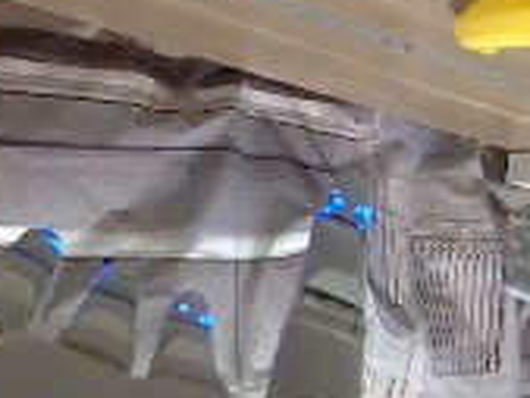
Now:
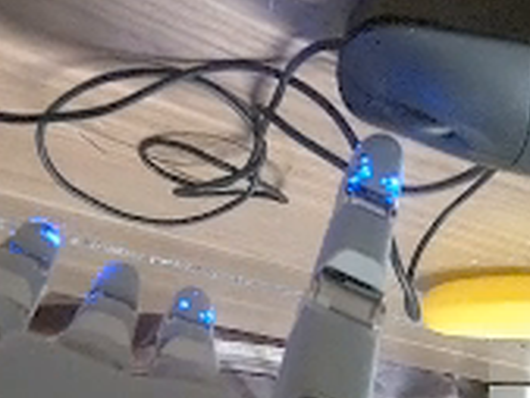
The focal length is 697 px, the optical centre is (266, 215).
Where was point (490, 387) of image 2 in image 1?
[511, 154]
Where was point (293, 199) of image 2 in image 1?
out of view
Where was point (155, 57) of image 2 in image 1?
out of view
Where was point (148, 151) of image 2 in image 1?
out of view
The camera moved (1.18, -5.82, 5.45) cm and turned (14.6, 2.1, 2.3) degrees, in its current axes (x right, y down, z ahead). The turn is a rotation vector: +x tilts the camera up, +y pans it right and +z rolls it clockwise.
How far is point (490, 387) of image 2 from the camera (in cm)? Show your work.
Same point in image 1: (511, 154)
Lens distortion: small, but non-square pixels can throw off triangulation
Estimated depth ≈ 100.4 cm
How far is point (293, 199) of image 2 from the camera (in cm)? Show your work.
Same point in image 1: out of view, so can't triangulate
Estimated depth ≈ 33.6 cm
